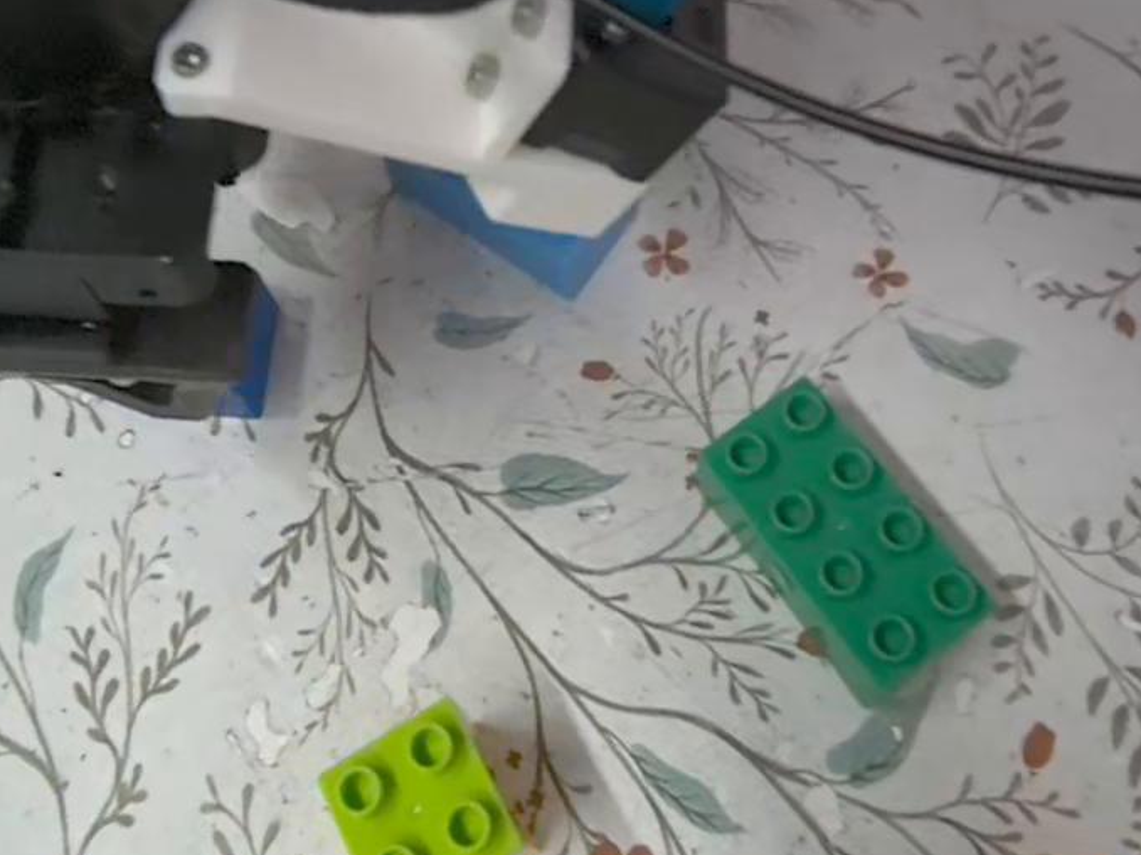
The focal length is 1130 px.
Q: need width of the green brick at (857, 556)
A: Roughly 3.4 cm.
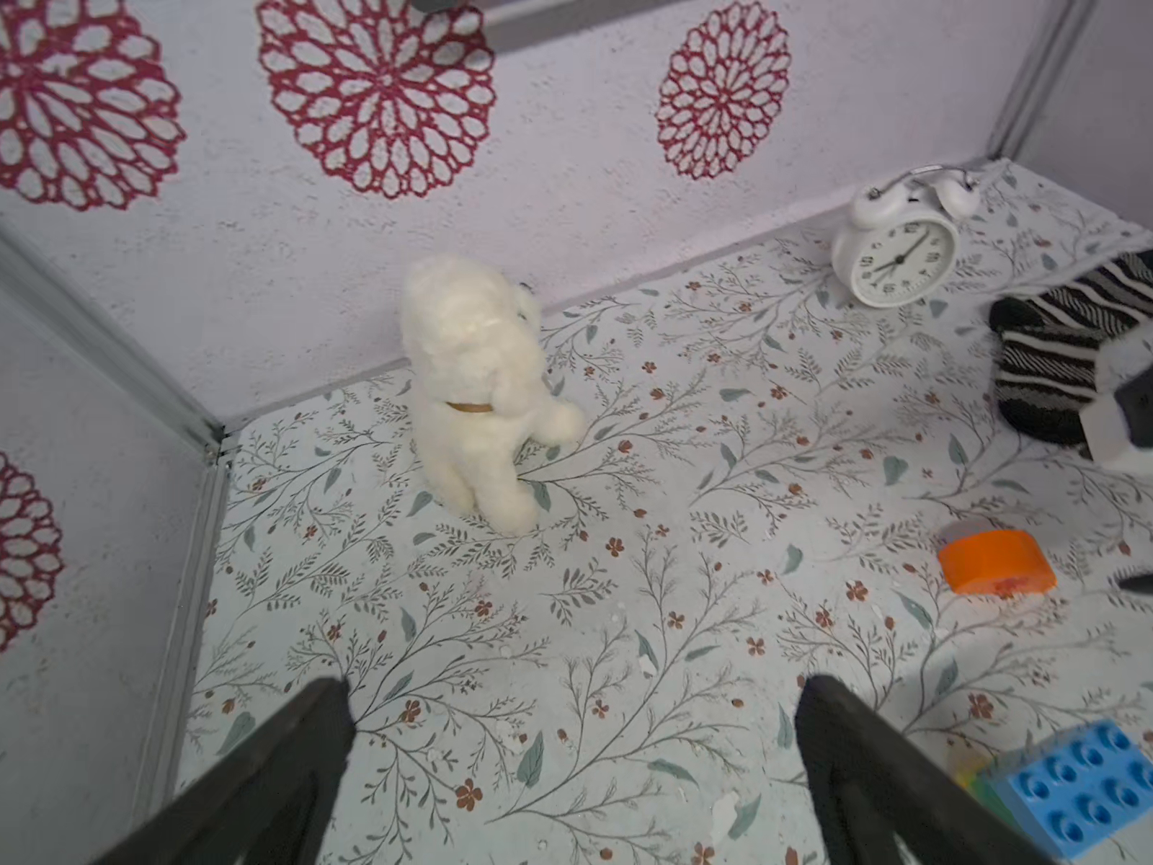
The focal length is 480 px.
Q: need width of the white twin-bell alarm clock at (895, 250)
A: Roughly 11.7 cm.
